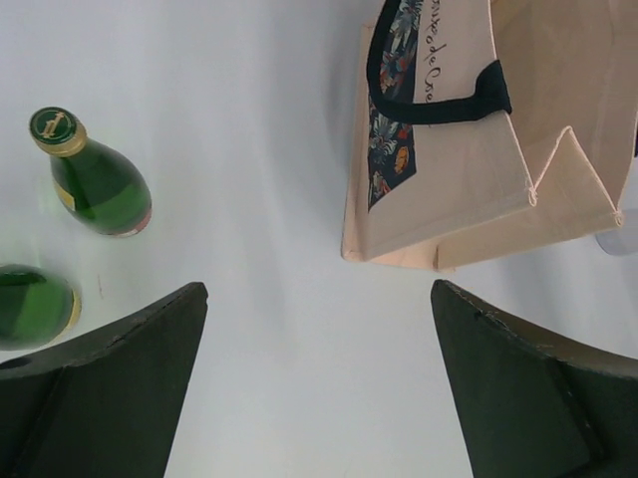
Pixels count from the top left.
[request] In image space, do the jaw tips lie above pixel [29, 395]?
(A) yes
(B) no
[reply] A
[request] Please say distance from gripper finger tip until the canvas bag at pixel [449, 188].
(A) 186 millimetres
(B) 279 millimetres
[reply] A
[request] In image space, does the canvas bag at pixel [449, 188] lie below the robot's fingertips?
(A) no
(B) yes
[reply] A
